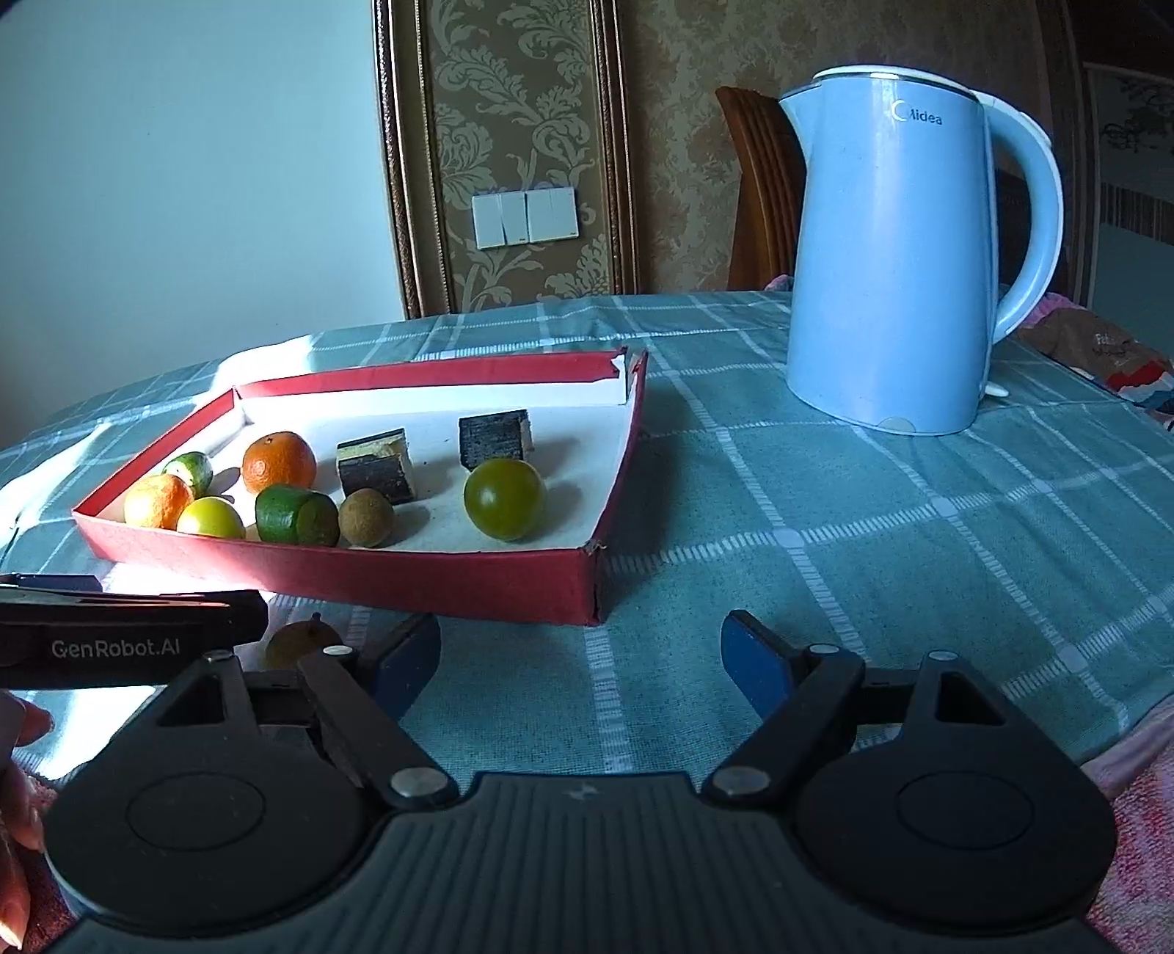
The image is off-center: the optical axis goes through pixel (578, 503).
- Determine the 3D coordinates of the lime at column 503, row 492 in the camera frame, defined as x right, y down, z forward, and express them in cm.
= (-3.1, 0.2, 21.9)
